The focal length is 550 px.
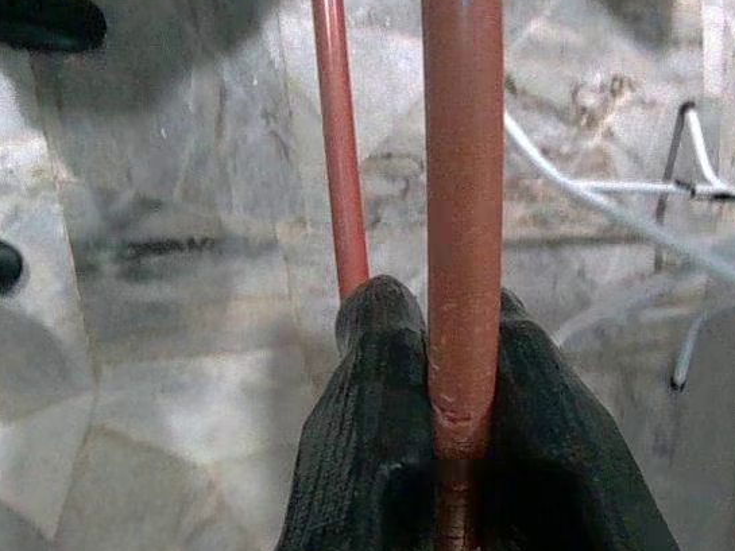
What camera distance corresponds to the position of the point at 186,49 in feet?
2.366

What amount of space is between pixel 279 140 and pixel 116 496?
523 mm

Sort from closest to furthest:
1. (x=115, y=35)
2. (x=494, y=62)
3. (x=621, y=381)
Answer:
(x=494, y=62)
(x=115, y=35)
(x=621, y=381)

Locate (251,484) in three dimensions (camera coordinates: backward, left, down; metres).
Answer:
(-0.789, 0.167, 0.301)

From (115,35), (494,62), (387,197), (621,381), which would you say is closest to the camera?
(494,62)

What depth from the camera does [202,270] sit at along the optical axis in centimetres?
74.5

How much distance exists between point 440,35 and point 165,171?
71.9 centimetres

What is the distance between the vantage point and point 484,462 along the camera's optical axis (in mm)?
65

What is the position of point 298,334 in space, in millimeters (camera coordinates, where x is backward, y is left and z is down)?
(-803, 100, 87)

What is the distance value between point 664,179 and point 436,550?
121.1cm

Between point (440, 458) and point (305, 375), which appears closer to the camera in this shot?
point (440, 458)

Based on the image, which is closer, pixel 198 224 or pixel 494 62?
pixel 494 62

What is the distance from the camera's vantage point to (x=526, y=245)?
3.150 ft

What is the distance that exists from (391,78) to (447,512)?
844 millimetres

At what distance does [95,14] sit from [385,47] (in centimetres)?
39.2

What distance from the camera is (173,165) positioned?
721mm

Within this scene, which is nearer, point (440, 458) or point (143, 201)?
point (440, 458)

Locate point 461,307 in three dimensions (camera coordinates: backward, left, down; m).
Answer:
(-0.062, -0.011, 0.004)

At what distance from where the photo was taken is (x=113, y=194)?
69.7cm

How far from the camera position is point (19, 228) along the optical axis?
66.0cm

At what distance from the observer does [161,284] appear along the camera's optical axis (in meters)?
0.725

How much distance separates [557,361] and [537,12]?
3.411ft

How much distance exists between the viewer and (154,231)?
0.718 meters
